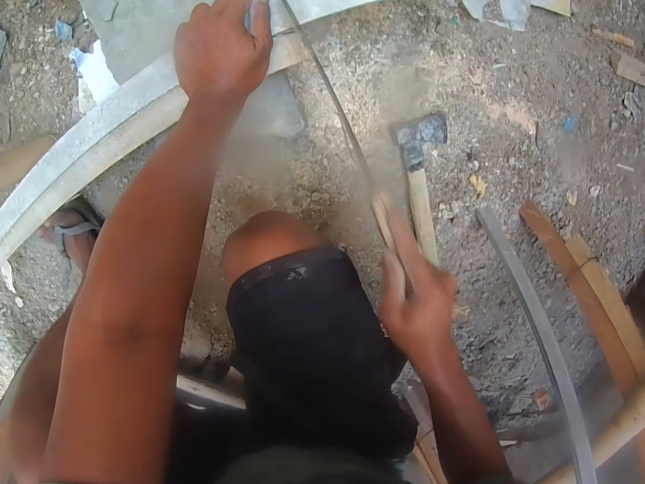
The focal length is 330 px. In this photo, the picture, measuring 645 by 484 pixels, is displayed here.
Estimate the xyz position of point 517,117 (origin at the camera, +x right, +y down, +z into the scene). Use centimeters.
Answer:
(37.4, -24.8, 51.6)

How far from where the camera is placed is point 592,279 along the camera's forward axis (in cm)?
41.9

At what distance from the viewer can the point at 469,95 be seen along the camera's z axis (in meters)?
0.49

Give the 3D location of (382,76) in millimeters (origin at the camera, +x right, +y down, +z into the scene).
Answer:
(92, -260, 456)

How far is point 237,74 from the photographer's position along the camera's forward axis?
28.2 centimetres

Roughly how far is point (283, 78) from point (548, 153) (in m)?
0.57

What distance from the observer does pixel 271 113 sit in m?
0.41

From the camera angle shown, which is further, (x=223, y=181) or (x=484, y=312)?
(x=484, y=312)

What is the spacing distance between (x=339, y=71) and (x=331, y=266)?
0.30 meters

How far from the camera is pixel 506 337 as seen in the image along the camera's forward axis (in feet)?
2.66

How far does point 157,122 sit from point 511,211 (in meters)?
0.66

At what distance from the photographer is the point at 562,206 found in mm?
631

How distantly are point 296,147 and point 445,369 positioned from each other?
0.38 m

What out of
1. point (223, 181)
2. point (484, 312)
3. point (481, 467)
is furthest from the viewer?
point (484, 312)

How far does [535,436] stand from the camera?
43.22 inches

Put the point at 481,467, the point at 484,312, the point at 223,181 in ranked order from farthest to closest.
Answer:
the point at 484,312 > the point at 223,181 > the point at 481,467

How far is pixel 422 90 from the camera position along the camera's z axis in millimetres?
472

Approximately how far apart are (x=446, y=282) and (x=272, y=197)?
13.36 inches

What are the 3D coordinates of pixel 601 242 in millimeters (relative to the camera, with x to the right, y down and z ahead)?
(807, -22, 689)

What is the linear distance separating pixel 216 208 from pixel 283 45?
0.32 meters

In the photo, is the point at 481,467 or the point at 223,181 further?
the point at 223,181

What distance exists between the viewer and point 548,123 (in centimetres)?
53.5
